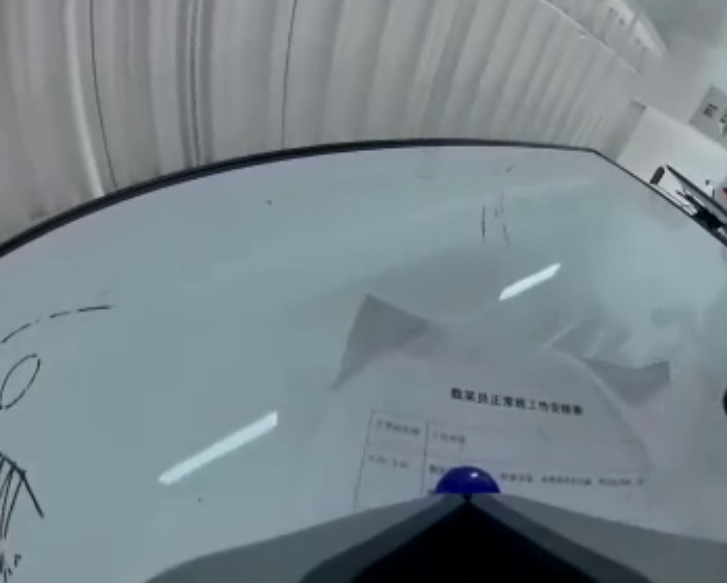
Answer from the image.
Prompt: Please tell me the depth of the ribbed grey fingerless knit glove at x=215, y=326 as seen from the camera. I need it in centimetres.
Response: There isn't a ribbed grey fingerless knit glove in this view.

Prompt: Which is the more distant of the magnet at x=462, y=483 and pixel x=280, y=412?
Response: The farther one is pixel x=280, y=412.

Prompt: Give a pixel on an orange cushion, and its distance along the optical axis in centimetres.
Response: I can't answer that: there isn't an orange cushion in the photo.

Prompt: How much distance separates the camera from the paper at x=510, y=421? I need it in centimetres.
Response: Somewhere near 13.4 cm.

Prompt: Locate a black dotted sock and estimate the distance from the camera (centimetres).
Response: I'd need a view that shows the black dotted sock, and this one doesn't.

